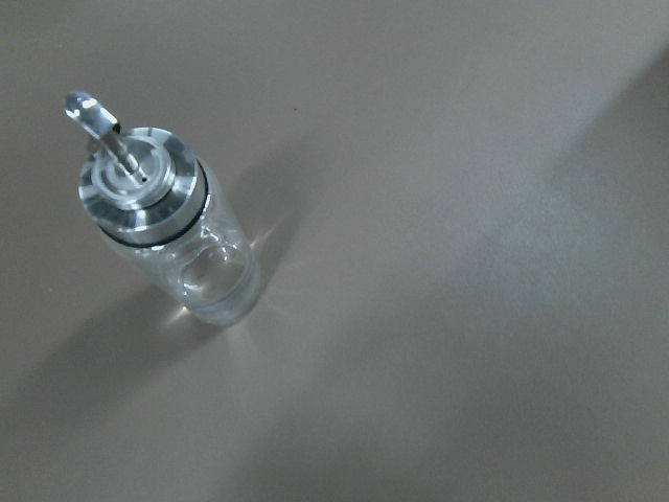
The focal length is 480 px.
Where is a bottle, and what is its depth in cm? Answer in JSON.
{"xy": [154, 199], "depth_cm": 20.2}
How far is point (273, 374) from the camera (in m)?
0.340
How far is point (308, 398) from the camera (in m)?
0.335
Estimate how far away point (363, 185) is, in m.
0.387
